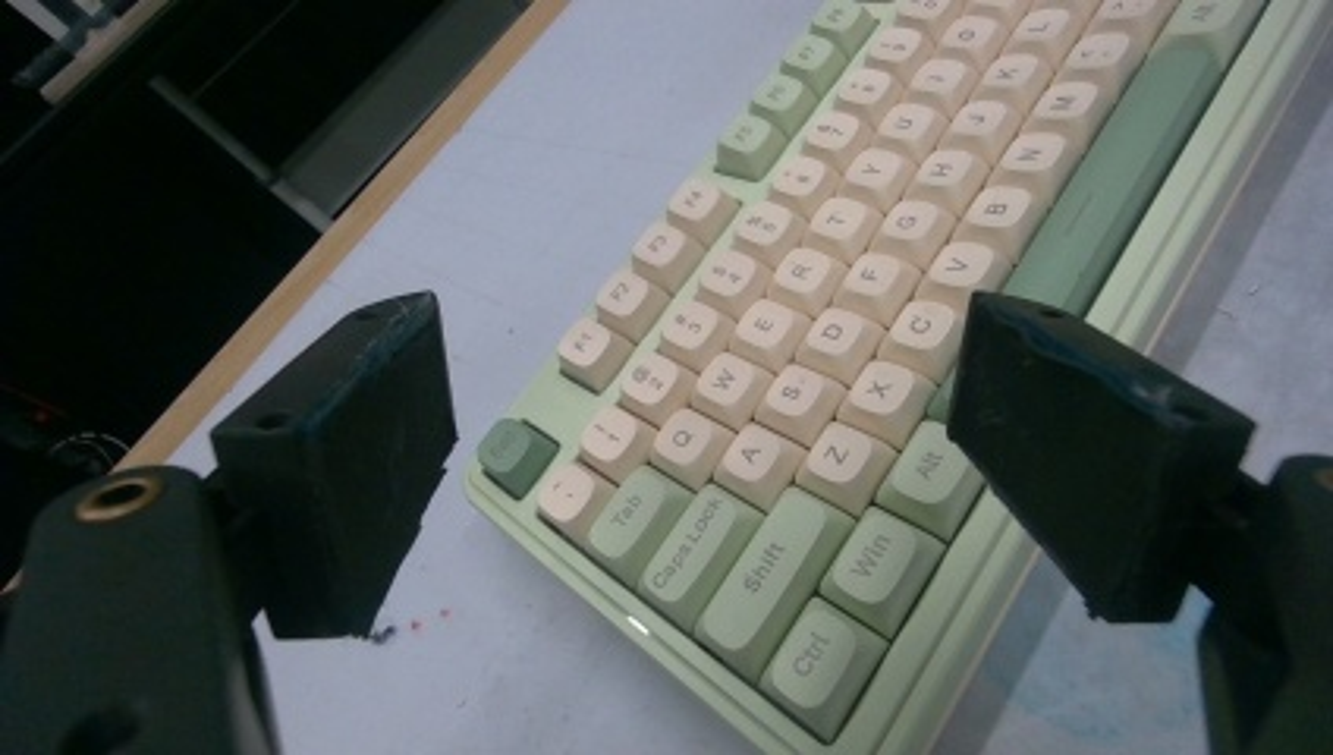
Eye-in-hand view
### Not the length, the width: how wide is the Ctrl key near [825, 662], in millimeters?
~17mm

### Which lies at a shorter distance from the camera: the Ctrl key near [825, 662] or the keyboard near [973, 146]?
The Ctrl key

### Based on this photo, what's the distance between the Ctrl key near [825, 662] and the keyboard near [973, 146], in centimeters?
~14.0cm

